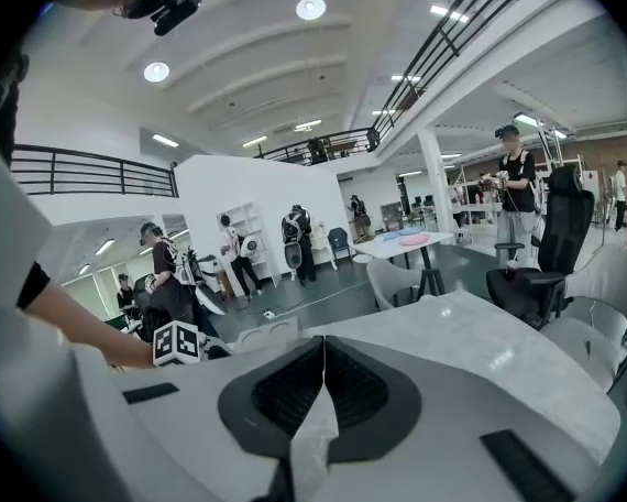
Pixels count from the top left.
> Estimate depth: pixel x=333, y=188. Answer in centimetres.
360 cm.
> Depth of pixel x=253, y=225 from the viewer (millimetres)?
3610 mm.
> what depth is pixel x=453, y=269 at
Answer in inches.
81 in.
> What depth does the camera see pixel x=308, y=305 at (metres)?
2.33 m.
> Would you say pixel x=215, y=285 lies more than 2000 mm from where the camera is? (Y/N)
Y.
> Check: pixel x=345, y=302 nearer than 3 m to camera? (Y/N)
Y.
